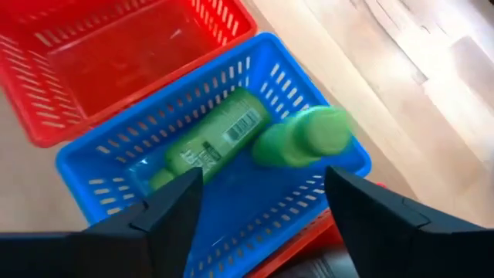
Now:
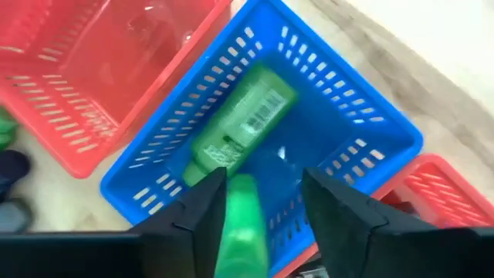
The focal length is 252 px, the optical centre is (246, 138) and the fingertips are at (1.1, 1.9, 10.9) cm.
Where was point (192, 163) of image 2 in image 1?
[162, 169]
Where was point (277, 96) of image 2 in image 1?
[256, 113]
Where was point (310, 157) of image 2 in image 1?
[271, 185]
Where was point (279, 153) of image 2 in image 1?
[242, 177]
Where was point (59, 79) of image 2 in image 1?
[44, 60]
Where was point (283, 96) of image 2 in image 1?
[260, 115]
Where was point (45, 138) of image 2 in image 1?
[16, 96]
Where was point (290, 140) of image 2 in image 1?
[255, 167]
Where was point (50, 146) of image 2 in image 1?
[19, 105]
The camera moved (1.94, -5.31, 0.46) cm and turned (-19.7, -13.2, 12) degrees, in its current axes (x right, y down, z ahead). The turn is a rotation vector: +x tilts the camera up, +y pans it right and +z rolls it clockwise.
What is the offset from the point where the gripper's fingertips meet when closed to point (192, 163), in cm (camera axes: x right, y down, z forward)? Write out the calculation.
Same point in image 1: (162, 169)
Lens distortion: small
Without the rotation = (162, 169) rotated by (19.7, 13.2, -12) degrees = (222, 92)
Disparity in y = 92 - 163 = -71 px
Pixels from centre = 92 - 138 = -46 px
Depth = (focal length × move down - pixels from centre × move ahead) / disparity = (252 × (-5.31) - (-46) × 0.46) / (-71) = (-1338.12 - (-21.16)) / (-71) = -1316.96 / (-71) = 18.5 cm
Right of the camera = (x - centre x) × depth / focal length = (192 - 246) × 18.5 / 252 = -4.0 cm
Down from the camera = (y - centre y) × depth / focal length = (163 - 138) × 18.5 / 252 = 1.8 cm
Offset = (right, down, depth) - fingertips = (-4.0, 1.8, 18.5) - (1.1, 1.9, 10.9) = (-5.1, -0.1, 7.6) cm
Would the fingertips close on that exact spot? no
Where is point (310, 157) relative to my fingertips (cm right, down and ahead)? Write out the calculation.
Same point in image 1: (271, 185)
Lens distortion: small
Without the rotation = (271, 185) rotated by (19.7, 13.2, -12) degrees = (333, 85)
Disparity in y = 85 - 157 = -72 px
Pixels from centre = 85 - 138 = -53 px
Depth = (focal length × move down - pixels from centre × move ahead) / disparity = (252 × (-5.31) - (-53) × 0.46) / (-72) = (-1338.12 - (-24.38)) / (-72) = -1313.74 / (-72) = 18.2 cm
Right of the camera = (x - centre x) × depth / focal length = (310 - 246) × 18.2 / 252 = 4.6 cm
Down from the camera = (y - centre y) × depth / focal length = (157 - 138) × 18.2 / 252 = 1.4 cm
Offset = (right, down, depth) - fingertips = (4.6, 1.4, 18.2) - (1.1, 1.9, 10.9) = (3.5, -0.5, 7.3) cm
Would the fingertips close on that exact spot? no
